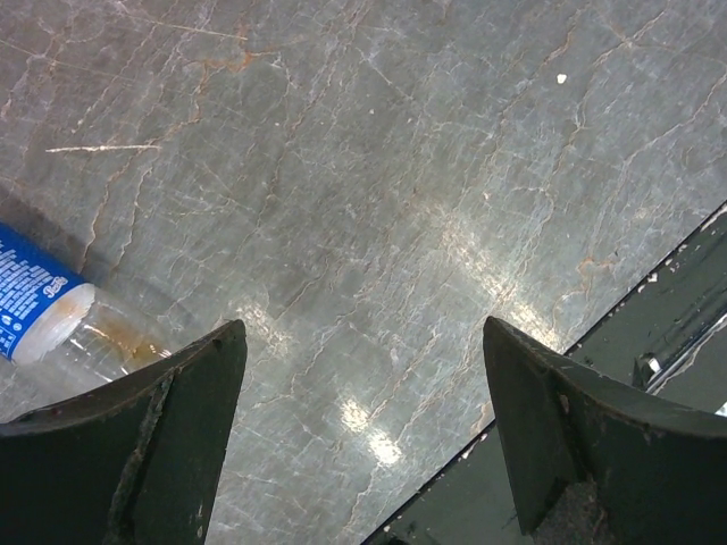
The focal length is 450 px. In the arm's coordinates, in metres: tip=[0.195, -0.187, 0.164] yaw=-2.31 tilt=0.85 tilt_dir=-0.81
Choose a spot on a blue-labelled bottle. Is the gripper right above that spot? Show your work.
Blue-labelled bottle: at (72, 337)
Where the gripper would land: (346, 298)
Error right in the image ≈ -0.176 m
Error up in the image ≈ -0.024 m
Image right, in the arm's axes = (cos(yaw), sin(yaw)) = (cos(-2.31), sin(-2.31)) = (-0.674, -0.739)
Image up, in the arm's axes = (-sin(yaw), cos(yaw)) = (0.739, -0.674)
Move = error right × image right + error up × image up = -0.176 × (-0.674, -0.739) + (-0.024) × (0.739, -0.674) = (0.101, 0.146) m
Goal = tip + move = (0.195, -0.187) + (0.101, 0.146) = (0.296, -0.041) m
Length of the move = √(0.101² + 0.146²) = 0.178 m
Lined up (within 0.02 m)? 0.178 ≥ 0.02, so no
